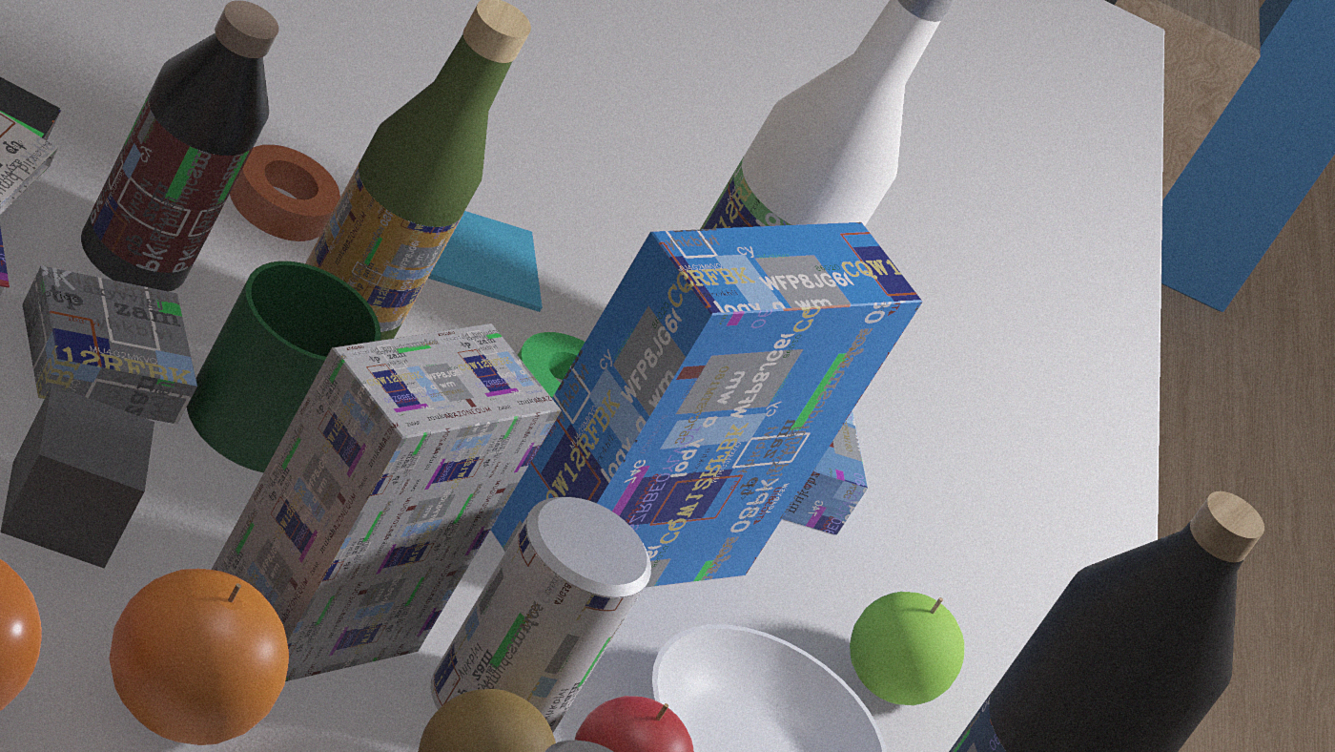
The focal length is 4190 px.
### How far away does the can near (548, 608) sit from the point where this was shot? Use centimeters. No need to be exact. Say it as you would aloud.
Two hundred centimetres

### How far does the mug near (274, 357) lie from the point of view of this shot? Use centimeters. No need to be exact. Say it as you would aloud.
Two hundred nine centimetres

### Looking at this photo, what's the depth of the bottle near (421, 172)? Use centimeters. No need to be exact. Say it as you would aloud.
Two hundred thirteen centimetres

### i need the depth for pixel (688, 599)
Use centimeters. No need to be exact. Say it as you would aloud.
Two hundred twenty-two centimetres

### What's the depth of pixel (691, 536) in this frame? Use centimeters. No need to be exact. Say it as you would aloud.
Two hundred nineteen centimetres

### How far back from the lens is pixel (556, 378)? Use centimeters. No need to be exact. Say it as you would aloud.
Two hundred thirty-one centimetres

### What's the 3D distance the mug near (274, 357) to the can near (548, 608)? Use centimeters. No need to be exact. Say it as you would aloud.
Twenty-one centimetres

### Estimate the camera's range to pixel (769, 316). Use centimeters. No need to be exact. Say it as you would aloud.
Two hundred seven centimetres

